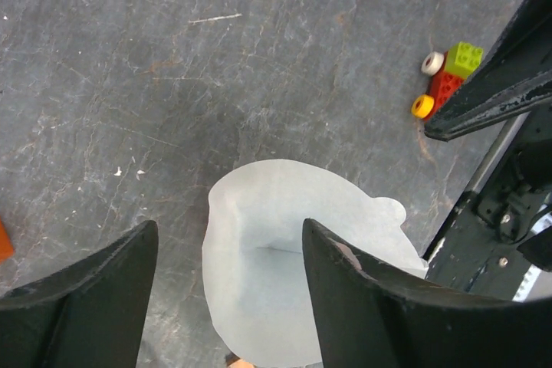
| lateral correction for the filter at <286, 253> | Right. |
